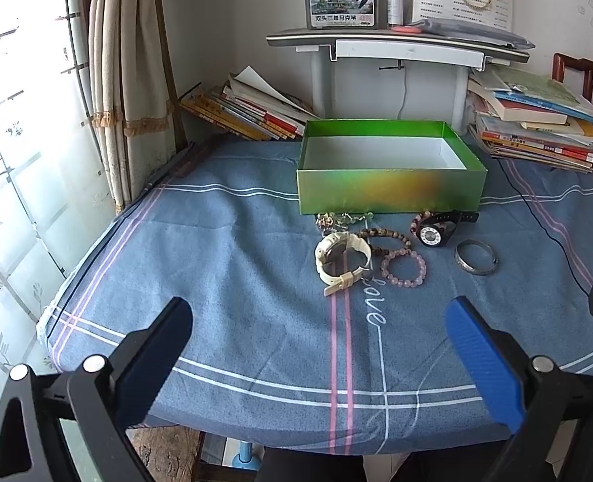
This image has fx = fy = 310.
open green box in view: yes
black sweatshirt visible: no
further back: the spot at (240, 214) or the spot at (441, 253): the spot at (240, 214)
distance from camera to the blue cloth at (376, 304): 32.0 cm
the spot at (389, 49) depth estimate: 39.3 cm
